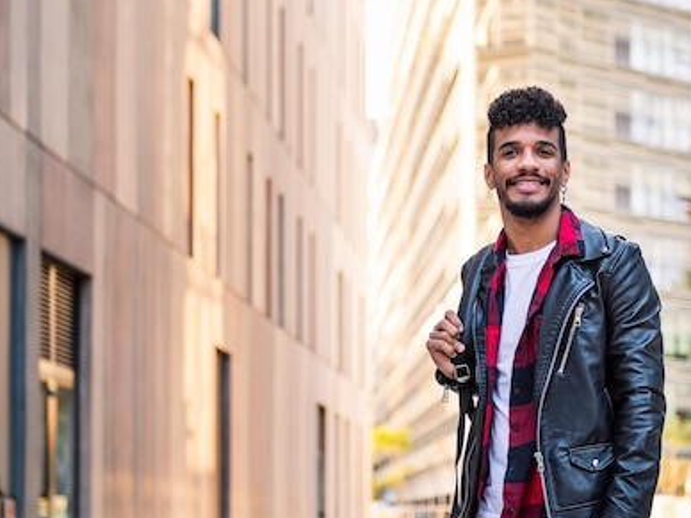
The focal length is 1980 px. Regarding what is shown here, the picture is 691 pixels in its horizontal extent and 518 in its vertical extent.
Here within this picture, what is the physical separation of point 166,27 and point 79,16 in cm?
493

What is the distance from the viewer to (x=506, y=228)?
405 centimetres

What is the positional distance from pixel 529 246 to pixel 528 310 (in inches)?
6.4

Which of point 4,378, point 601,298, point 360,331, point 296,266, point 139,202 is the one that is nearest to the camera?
point 601,298

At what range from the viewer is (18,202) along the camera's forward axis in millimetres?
16544

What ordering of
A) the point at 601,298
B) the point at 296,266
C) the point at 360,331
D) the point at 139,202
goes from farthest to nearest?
the point at 360,331
the point at 296,266
the point at 139,202
the point at 601,298

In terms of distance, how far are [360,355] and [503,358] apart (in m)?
55.1

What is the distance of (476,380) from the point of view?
4.01 meters

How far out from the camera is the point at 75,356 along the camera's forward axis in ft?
63.6

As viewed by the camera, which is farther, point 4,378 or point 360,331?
point 360,331

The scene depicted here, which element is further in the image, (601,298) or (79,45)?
(79,45)

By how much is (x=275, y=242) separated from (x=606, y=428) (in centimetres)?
3170

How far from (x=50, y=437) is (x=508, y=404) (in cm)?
1467

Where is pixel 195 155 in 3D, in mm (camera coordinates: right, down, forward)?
(-2006, -1377, 26446)

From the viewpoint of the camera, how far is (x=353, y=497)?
50376mm

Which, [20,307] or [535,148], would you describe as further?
[20,307]

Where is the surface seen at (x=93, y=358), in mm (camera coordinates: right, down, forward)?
(-2485, 984, 19564)

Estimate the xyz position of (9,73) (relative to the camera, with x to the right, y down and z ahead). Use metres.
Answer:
(-2.75, -1.52, 16.27)

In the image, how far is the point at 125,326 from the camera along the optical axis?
21251mm

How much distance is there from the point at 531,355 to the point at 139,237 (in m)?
18.3

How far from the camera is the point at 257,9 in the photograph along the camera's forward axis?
111 feet

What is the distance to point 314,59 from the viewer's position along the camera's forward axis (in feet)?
142

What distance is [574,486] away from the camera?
12.4 ft
